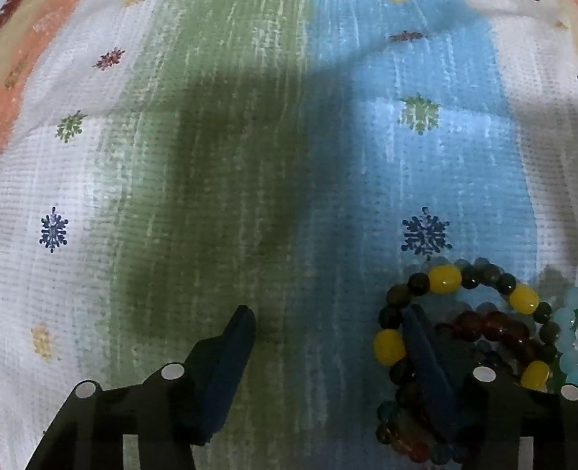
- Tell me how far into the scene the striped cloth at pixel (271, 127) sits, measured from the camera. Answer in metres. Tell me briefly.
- Looking through the camera, the striped cloth at pixel (271, 127) is about 0.138 metres away.
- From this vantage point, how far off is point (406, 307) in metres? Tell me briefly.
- Measured from the camera, point (406, 307) is 0.112 metres away.
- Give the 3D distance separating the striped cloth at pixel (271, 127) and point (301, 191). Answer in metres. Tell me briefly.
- The distance separating the striped cloth at pixel (271, 127) and point (301, 191) is roughly 0.034 metres.
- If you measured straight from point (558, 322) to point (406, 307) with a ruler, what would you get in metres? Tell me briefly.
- Measured point to point, point (558, 322) and point (406, 307) are 0.079 metres apart.
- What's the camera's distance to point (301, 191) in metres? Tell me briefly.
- Point (301, 191) lies at roughly 0.131 metres from the camera.
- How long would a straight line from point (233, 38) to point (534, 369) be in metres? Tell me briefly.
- Going straight from point (233, 38) to point (534, 369) covers 0.223 metres.
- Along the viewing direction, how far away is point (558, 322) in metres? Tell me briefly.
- The estimated depth of point (558, 322) from the camera is 0.100 metres.
